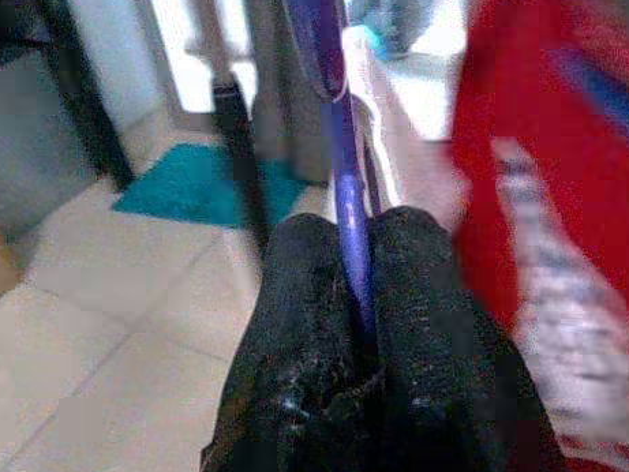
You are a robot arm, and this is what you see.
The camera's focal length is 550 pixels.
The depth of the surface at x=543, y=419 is 2.4 inches.
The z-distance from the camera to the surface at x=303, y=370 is 2.4 inches.
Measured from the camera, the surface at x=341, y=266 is 2.9 inches away.
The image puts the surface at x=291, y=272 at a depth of 2.9 inches.
